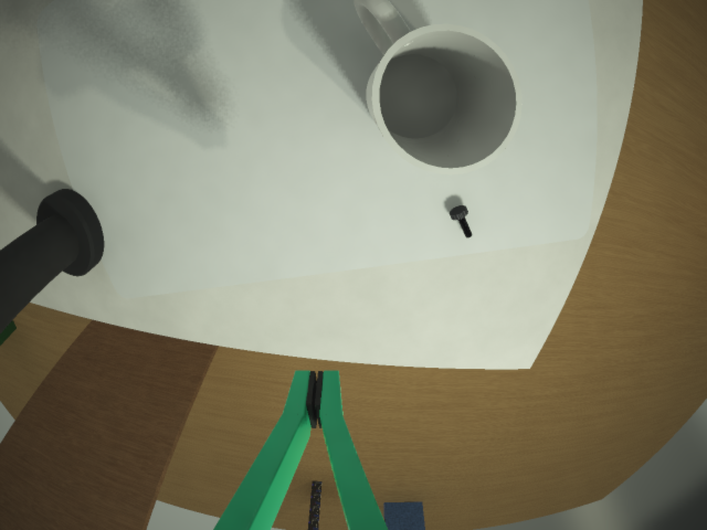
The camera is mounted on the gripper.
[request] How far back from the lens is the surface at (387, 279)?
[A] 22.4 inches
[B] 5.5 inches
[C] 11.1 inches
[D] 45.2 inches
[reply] C
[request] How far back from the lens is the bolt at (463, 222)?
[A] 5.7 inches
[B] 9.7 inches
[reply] B
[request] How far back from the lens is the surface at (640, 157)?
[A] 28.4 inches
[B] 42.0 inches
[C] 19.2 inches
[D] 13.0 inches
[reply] B
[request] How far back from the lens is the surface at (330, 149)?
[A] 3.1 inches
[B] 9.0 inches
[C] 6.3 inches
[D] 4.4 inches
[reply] B
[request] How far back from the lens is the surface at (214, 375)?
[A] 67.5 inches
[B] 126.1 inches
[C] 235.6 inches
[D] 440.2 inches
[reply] A
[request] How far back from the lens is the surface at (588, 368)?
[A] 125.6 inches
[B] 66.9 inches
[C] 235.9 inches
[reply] B
